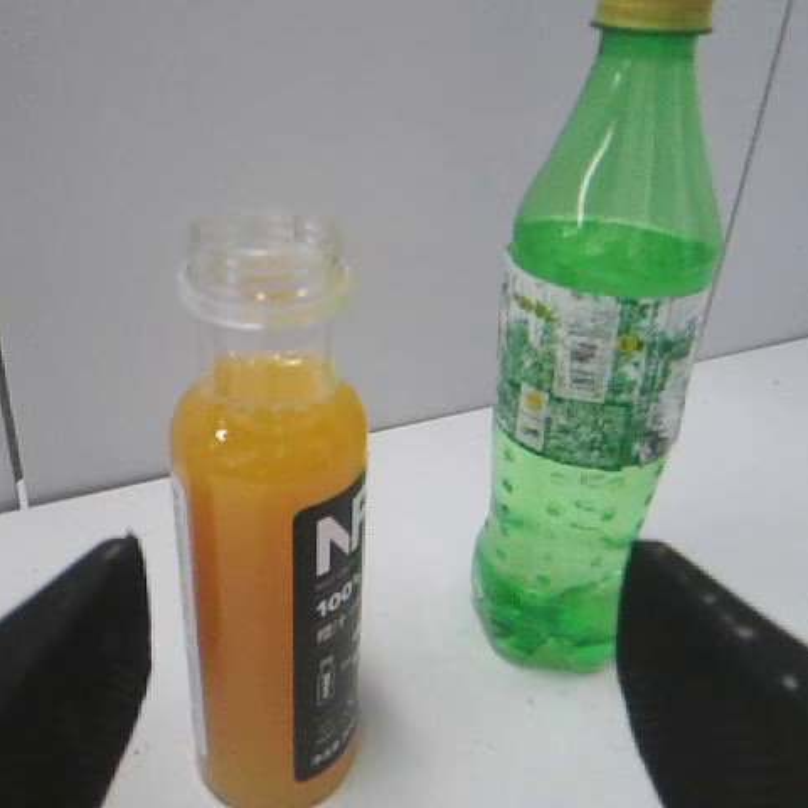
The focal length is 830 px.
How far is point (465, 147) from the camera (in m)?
0.390
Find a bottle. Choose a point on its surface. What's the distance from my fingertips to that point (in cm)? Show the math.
Where the fingertips would meet: pixel (381, 620), depth ≈ 12.0 cm
Bottle: pixel (615, 251), depth ≈ 23.3 cm
Forward = object depth - fingertip depth = 23.3 - 12.0 = 11.3 cm
Right of the fingertips ≈ 6.8 cm
Down from the fingertips ≈ -7.0 cm
Distance = √(forward² + right² + down²) = √(11.3² + 6.8² + (-7.0)²) = 14.9 cm
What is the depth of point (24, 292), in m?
0.341
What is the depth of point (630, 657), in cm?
11.5
